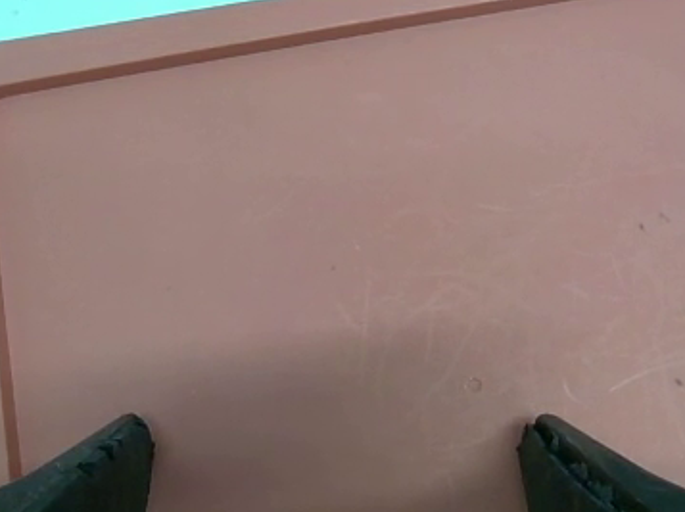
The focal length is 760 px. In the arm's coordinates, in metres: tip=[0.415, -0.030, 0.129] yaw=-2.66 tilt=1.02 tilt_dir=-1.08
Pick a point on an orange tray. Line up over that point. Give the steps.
Orange tray: at (338, 232)
Spot straight below the gripper: (335, 432)
Gap right in the image ≈ 0.001 m
Gap up in the image ≈ 0.041 m
Image right, in the arm's axes = (cos(yaw), sin(yaw)) = (cos(-2.66), sin(-2.66)) = (-0.886, -0.463)
Image up, in the arm's axes = (-sin(yaw), cos(yaw)) = (0.463, -0.886)
Move = gap right × image right + gap up × image up = 0.001 × (-0.886, -0.463) + 0.041 × (0.463, -0.886) = (0.018, -0.037) m
Goal = tip + move = (0.415, -0.030) + (0.018, -0.037) = (0.433, -0.067) m
Distance to move = √(0.018² + (-0.037)²) = 0.041 m
Already lined up (within 0.02 m)? 0.041 ≥ 0.02, so no
